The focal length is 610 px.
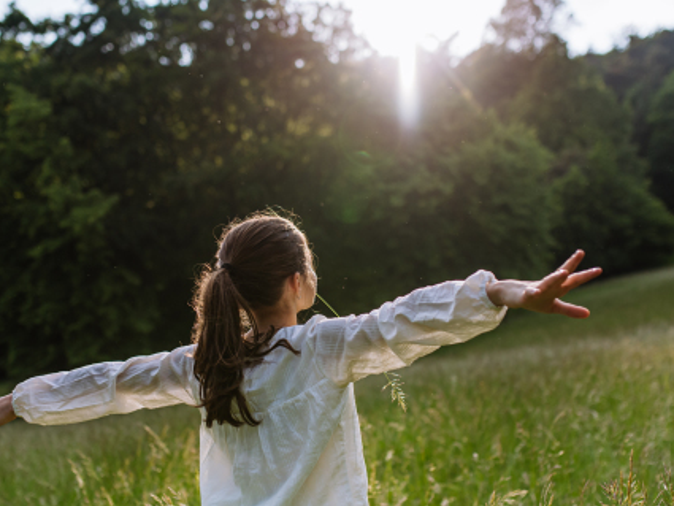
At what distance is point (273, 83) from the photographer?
687 inches

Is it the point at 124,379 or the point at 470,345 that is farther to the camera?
the point at 470,345

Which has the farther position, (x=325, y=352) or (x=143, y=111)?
(x=143, y=111)

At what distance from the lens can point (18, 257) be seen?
15.7m

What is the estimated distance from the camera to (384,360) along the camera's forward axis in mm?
1848

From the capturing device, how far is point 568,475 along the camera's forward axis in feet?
12.3

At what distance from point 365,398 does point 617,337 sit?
6524mm

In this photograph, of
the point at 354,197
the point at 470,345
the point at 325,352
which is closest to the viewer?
the point at 325,352

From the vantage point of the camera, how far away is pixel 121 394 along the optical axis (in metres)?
2.17

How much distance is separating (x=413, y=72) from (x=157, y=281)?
10.1 meters

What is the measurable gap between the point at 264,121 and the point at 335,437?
1572 centimetres

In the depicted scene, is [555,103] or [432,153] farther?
[555,103]

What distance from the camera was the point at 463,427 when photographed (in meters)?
4.62

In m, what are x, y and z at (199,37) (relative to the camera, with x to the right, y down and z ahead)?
(-3.80, -5.93, 16.93)

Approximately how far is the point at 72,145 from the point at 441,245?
34.5 ft

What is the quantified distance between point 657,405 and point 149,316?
1323 cm

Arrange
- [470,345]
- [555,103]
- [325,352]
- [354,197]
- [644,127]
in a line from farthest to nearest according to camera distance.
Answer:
[644,127]
[555,103]
[470,345]
[354,197]
[325,352]

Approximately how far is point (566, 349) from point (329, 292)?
9.98 m

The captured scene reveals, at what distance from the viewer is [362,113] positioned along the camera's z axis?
17.4m

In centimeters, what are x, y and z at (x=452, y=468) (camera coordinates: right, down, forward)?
(79, 147, 411)

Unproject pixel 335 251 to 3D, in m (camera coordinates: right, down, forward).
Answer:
(-0.05, -0.04, 16.69)

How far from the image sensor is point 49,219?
48.6ft

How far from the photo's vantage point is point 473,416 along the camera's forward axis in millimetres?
4861
